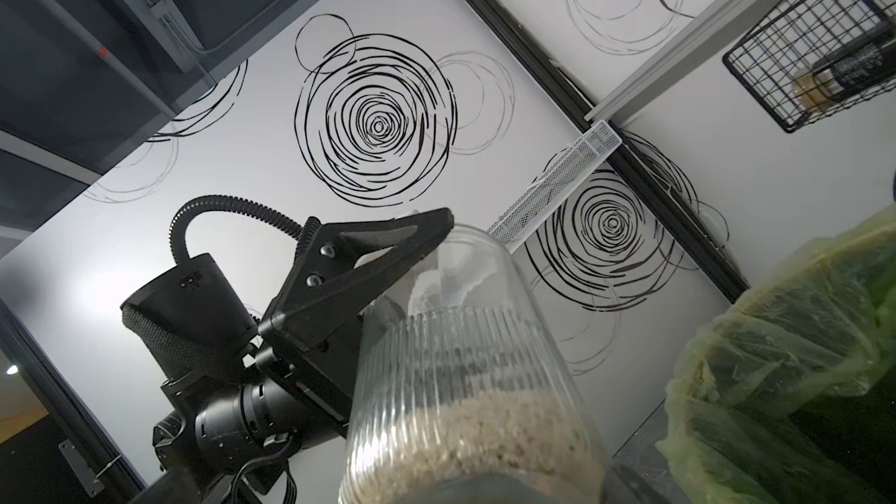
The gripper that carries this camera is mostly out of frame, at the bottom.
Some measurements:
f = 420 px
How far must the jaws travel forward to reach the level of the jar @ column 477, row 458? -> About 0.5 cm, forward only.
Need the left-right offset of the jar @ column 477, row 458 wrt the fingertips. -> Approximately 1.8 cm right.
